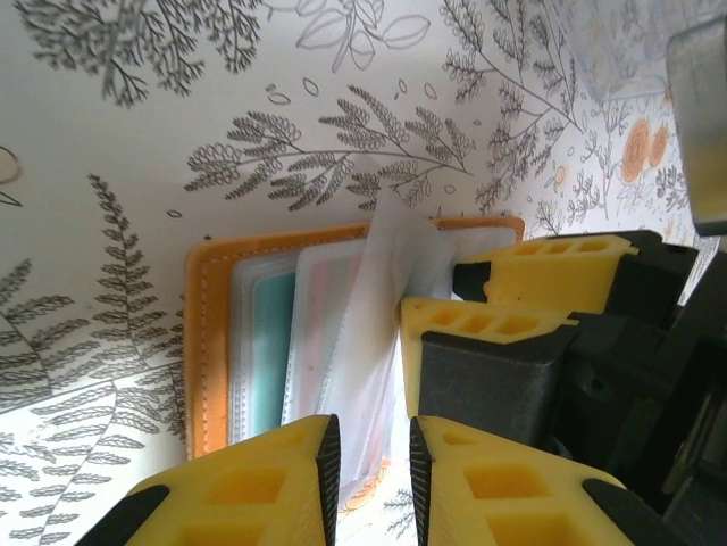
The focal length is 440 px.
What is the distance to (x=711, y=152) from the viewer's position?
0.079 meters

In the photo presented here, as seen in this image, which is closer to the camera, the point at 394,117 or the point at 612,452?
the point at 612,452

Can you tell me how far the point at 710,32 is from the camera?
73 mm

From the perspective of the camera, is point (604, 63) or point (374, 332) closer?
point (374, 332)

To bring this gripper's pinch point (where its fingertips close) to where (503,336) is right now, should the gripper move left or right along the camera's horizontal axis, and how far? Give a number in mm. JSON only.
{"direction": "right", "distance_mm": 32}

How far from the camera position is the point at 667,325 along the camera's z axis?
0.132m

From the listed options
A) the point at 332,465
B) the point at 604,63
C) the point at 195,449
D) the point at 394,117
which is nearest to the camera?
the point at 332,465

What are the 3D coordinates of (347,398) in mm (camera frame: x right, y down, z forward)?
(-7, 41, 144)

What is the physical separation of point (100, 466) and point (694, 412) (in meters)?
0.136

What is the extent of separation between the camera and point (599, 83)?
22.1 cm

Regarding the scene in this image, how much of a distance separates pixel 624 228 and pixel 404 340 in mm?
242

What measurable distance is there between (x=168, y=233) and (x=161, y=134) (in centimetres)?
2.3

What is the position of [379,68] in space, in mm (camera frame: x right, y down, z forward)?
(4, -61, 132)

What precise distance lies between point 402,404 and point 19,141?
14.4 cm

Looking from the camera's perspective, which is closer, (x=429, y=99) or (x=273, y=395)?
(x=273, y=395)

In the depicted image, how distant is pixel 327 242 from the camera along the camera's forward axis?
0.427 ft

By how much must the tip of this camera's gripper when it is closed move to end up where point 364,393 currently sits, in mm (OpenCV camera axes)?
(-3, 6, 55)

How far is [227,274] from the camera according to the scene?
112mm

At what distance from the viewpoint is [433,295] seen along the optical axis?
168mm

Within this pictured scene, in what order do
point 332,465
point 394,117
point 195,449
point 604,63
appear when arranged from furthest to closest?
point 604,63
point 394,117
point 195,449
point 332,465

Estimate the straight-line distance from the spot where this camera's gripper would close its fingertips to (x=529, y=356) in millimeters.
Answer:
38

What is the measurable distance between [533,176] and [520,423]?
13.6 cm

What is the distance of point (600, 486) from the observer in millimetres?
61

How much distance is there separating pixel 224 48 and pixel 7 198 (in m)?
0.055

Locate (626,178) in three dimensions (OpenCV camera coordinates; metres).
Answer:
(0.166, -0.061, 0.282)

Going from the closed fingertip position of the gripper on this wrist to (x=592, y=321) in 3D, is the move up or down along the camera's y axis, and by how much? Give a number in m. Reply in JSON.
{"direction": "up", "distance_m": 0.023}

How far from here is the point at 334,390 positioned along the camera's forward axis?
0.140 meters
